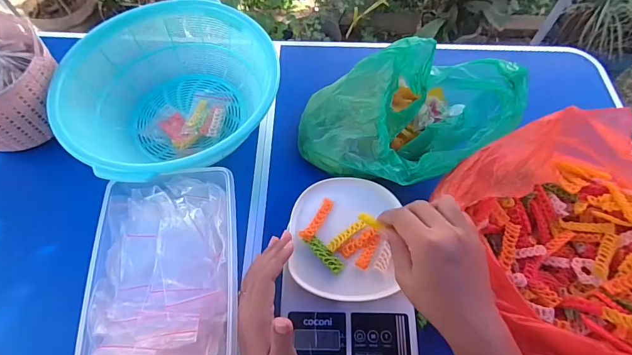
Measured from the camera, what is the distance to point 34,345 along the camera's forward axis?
0.42 m

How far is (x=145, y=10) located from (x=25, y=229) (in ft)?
1.19

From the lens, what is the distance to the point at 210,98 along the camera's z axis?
23.09 inches

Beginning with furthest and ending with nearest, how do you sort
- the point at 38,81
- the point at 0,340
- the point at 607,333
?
the point at 38,81, the point at 0,340, the point at 607,333

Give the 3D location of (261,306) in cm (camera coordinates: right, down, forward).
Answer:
(-5.4, 13.0, 35.6)

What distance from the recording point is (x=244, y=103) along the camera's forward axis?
0.58m

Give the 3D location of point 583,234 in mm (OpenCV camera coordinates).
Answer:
(324, 69, 430)

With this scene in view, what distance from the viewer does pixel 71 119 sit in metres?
0.50

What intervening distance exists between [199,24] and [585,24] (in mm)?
1265

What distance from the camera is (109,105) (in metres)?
0.55

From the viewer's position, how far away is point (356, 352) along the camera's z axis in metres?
0.41

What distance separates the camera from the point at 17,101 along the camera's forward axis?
1.525 feet

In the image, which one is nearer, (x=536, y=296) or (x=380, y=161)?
(x=536, y=296)

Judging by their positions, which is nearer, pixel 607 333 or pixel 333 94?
pixel 607 333

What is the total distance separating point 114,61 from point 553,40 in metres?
1.51

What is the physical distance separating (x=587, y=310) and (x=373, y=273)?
22.3cm

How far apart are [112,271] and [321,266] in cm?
23.6

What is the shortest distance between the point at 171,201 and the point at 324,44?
0.42 metres

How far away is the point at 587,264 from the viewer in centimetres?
41.0

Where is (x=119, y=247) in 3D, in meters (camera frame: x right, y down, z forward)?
(-0.229, 0.081, 0.414)

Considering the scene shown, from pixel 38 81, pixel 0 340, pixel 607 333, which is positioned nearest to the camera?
pixel 607 333

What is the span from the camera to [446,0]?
1.35 meters

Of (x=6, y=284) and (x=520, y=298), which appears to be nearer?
(x=520, y=298)
